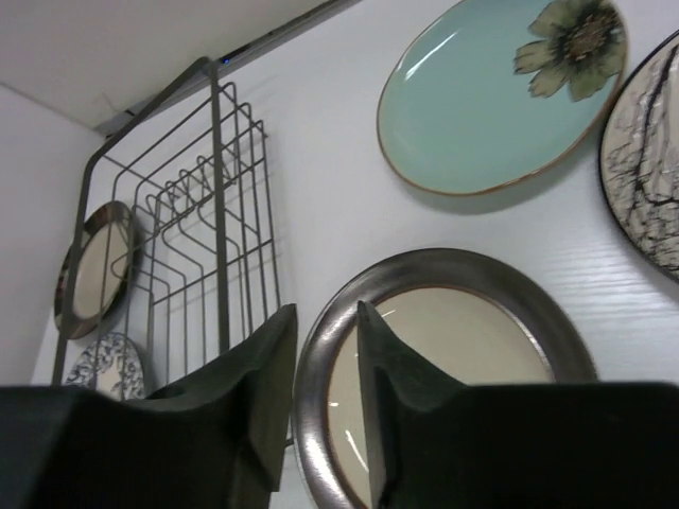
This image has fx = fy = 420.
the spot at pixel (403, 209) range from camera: 38 centimetres
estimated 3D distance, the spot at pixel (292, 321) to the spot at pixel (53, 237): 86 centimetres
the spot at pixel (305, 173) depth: 47 centimetres
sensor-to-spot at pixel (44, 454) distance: 3 centimetres
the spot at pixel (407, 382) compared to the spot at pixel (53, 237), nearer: the spot at pixel (407, 382)
